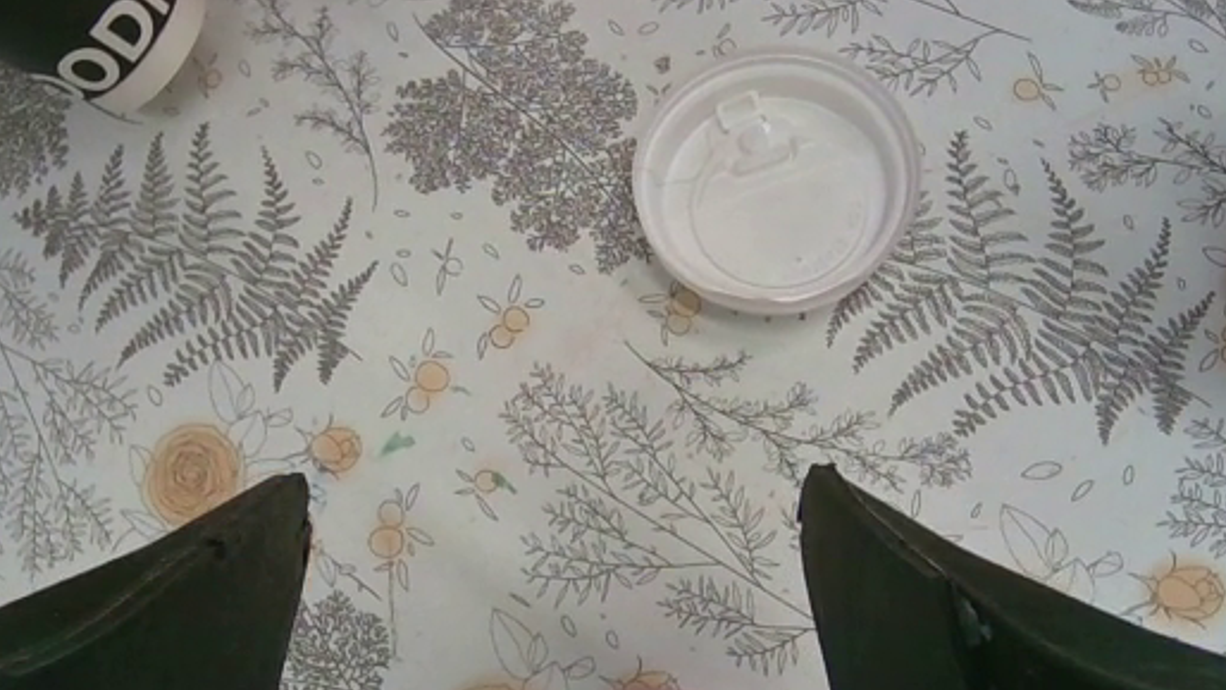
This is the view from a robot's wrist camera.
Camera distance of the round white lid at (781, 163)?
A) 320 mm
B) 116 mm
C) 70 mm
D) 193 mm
A)
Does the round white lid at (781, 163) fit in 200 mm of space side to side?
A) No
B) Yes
B)
